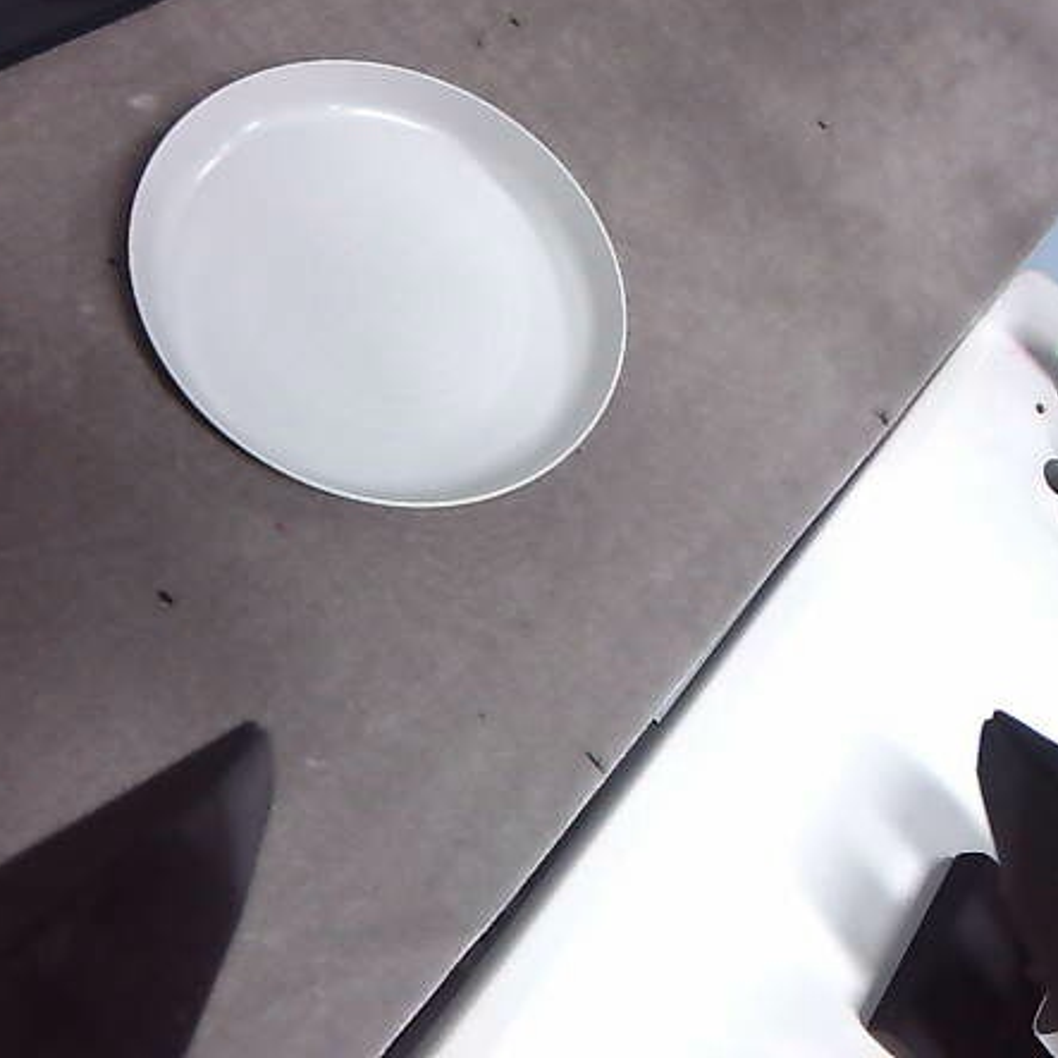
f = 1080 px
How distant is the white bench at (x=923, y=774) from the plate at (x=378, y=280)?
301 mm
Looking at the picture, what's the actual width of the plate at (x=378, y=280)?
189 mm
